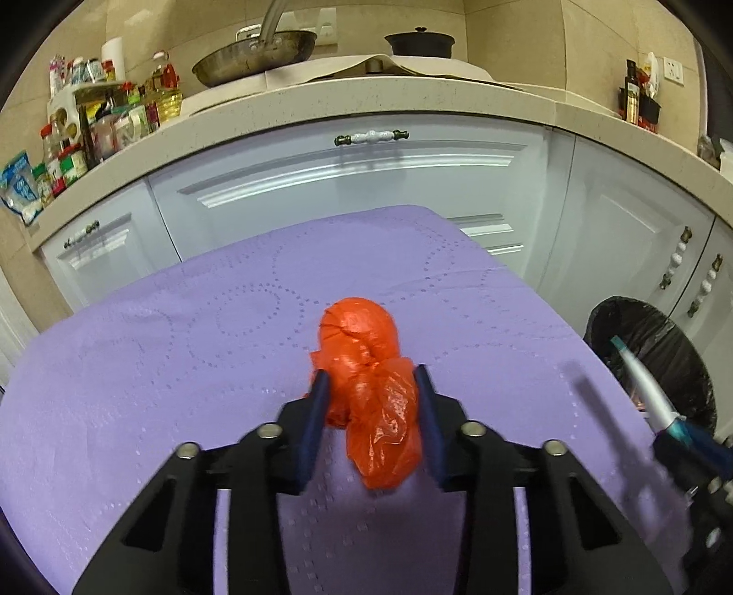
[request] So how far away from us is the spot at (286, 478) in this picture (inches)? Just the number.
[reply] 2.5
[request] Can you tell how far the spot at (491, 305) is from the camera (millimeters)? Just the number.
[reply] 195
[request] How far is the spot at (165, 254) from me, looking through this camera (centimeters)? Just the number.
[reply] 42.6
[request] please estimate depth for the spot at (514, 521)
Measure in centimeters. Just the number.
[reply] 4.2
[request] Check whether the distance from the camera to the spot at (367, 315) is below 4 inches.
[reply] No
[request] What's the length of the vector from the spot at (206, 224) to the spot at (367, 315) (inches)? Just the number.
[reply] 17.2
